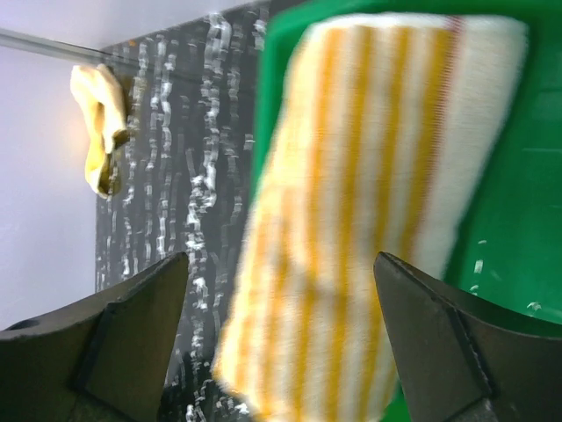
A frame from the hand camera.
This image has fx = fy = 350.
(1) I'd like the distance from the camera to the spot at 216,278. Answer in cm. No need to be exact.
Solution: 40 centimetres
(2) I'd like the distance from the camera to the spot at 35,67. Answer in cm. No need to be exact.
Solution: 71 centimetres
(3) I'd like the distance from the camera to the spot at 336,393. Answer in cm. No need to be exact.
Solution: 16 centimetres
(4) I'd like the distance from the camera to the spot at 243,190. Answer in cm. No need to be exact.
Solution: 35 centimetres
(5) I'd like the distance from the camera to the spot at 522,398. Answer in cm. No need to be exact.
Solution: 6 centimetres
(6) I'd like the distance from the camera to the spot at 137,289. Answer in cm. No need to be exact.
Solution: 10 centimetres
